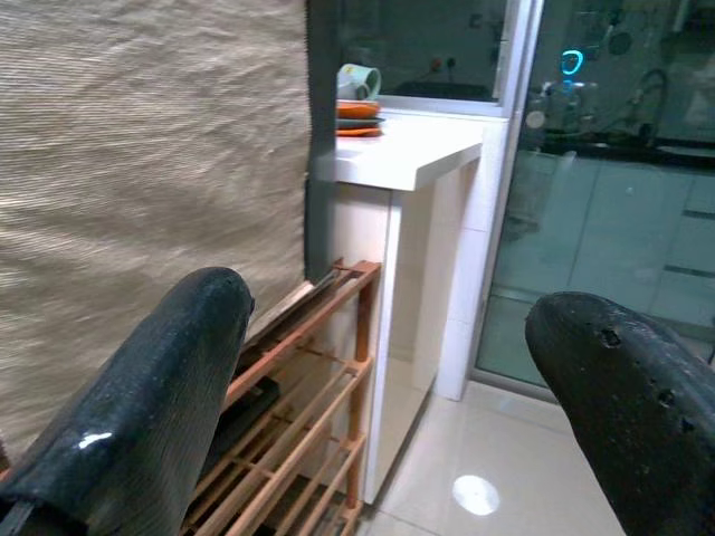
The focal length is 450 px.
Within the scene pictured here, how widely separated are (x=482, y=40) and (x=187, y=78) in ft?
2.985

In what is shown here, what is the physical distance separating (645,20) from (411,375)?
92.3 centimetres

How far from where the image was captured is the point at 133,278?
11.87 inches

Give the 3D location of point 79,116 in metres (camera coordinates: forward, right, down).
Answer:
(0.251, -0.152, -0.083)

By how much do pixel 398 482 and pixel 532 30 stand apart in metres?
1.036

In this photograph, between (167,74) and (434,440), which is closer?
(167,74)

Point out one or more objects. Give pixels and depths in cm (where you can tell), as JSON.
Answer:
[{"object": "white counter", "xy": [409, 152]}, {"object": "cup", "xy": [359, 80], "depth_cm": 100.1}, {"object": "orange plate", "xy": [359, 111], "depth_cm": 97.5}]

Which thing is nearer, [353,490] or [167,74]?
[167,74]

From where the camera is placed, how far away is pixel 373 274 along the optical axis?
696 millimetres

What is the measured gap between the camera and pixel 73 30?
241mm

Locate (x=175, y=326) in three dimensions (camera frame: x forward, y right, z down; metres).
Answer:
(0.070, -0.027, 0.010)

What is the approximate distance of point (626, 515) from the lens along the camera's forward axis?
0.073 metres

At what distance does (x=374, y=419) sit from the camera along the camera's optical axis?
83.2cm

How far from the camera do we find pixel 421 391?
1.079 meters

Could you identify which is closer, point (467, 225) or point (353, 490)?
point (353, 490)

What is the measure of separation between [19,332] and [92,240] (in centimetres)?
6.3

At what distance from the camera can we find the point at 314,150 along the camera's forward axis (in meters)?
0.489

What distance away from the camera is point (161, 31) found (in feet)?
0.938
